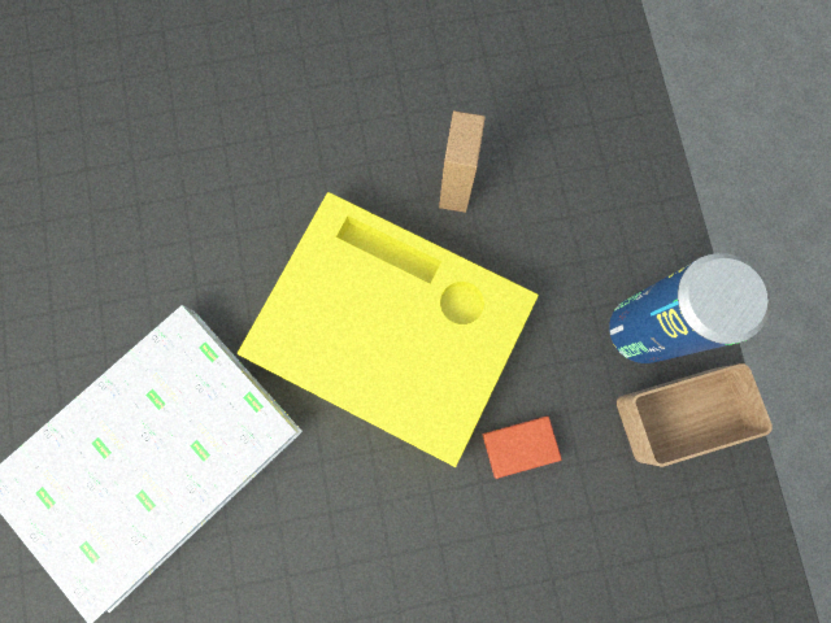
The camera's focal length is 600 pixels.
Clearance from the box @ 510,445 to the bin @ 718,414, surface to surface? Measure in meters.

About 0.056m

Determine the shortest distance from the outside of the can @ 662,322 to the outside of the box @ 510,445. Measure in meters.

About 0.076m

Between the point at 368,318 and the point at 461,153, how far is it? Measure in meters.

About 0.137m

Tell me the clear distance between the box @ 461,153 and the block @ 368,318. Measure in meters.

About 0.036m

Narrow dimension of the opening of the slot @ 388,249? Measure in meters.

About 0.020m

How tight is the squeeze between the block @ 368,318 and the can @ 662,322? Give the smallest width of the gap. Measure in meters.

About 0.062m

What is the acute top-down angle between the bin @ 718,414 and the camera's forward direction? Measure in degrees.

About 73 degrees

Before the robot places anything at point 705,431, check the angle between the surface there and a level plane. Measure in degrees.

About 0 degrees

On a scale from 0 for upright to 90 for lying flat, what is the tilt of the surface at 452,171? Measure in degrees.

About 0 degrees

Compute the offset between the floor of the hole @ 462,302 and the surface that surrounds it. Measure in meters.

About 0.015m

